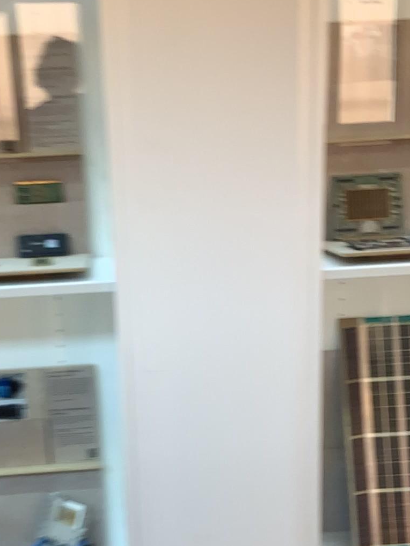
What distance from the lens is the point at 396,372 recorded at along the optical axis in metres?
2.67

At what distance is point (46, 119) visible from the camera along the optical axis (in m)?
2.35

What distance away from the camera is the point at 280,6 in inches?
81.4

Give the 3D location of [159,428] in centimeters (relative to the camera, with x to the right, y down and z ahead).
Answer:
(-12, 41, 225)

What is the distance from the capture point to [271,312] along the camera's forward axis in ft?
7.28

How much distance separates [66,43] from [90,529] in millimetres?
1459

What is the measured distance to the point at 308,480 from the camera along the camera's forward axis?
247cm

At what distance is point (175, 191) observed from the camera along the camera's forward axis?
2.13m

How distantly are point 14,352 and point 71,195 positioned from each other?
0.50 m

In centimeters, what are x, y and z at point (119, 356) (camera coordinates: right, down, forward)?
(-22, 21, 221)

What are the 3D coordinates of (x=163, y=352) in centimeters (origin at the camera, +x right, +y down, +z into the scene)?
(-11, 20, 221)

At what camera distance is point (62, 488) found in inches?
103

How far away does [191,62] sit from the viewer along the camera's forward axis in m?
2.08

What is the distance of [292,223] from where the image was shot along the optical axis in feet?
7.22
